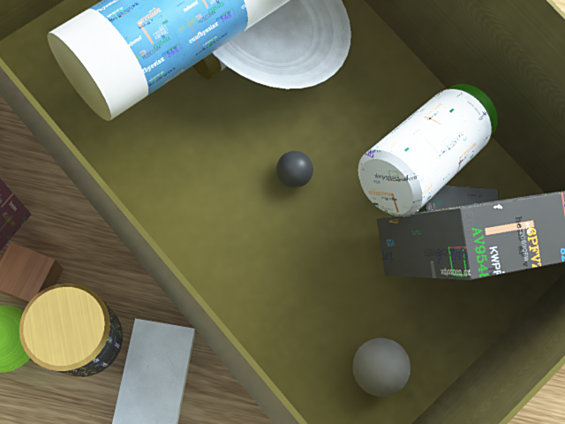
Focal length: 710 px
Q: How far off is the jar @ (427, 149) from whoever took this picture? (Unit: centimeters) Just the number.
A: 63.1
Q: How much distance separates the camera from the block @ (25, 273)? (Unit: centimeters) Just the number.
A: 67.7
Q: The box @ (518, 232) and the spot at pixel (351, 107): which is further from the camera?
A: spot at pixel (351, 107)
